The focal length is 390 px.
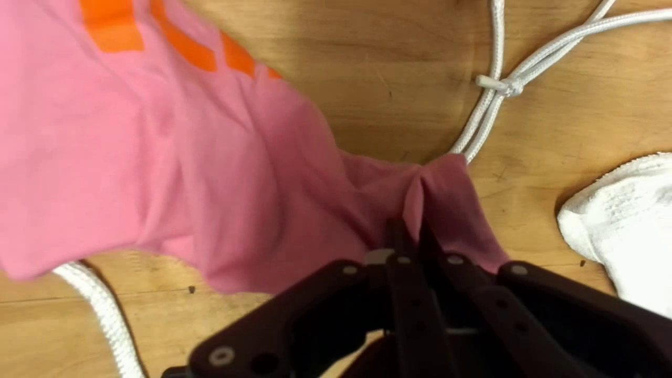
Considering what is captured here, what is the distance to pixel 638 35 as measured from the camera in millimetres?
243

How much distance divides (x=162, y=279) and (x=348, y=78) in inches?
7.29

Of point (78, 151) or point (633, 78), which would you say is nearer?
point (78, 151)

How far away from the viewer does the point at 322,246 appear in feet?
0.61

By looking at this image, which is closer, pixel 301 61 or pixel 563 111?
pixel 301 61

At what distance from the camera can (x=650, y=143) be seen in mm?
274

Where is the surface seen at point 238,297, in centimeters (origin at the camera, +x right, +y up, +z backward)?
(-7.2, -7.7, -28.0)

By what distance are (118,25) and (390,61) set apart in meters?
0.15

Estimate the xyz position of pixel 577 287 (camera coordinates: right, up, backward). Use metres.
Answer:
(0.069, -0.028, -0.112)

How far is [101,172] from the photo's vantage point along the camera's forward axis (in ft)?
0.69

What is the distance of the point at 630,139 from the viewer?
0.889ft

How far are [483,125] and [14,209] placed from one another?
27.7 cm

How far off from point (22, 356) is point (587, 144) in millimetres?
427

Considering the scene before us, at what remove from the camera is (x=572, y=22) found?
0.773 ft

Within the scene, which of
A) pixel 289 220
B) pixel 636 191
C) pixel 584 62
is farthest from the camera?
pixel 636 191

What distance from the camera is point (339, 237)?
186 millimetres

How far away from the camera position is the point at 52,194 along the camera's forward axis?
0.691ft

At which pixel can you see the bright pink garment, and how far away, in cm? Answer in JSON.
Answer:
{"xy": [210, 157], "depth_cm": 18.4}
